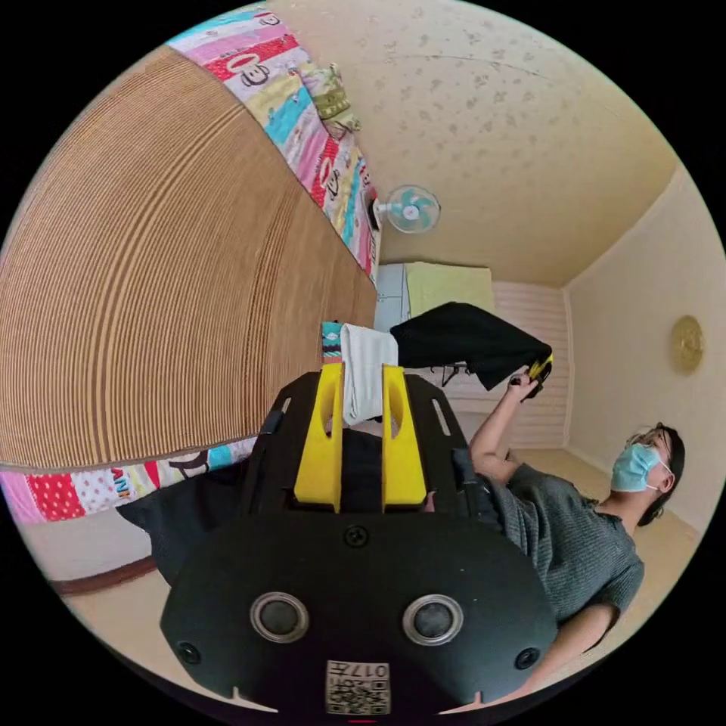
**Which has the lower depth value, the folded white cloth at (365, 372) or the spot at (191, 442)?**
The spot at (191, 442)

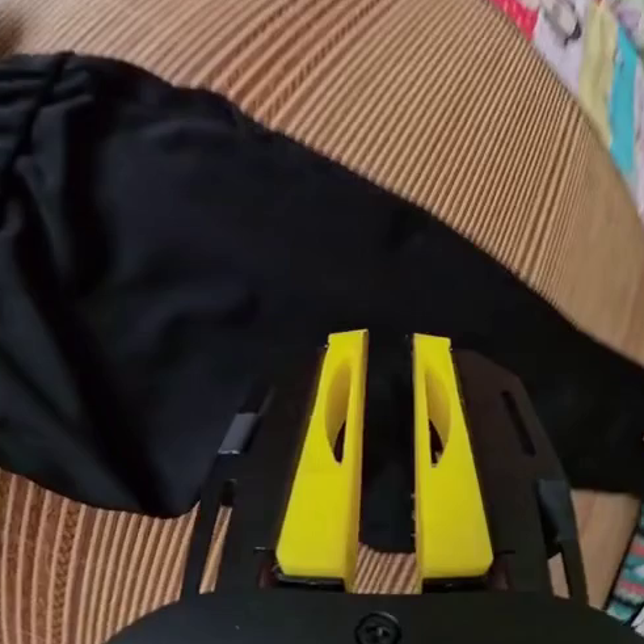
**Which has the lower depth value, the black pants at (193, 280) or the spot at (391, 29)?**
The black pants at (193, 280)

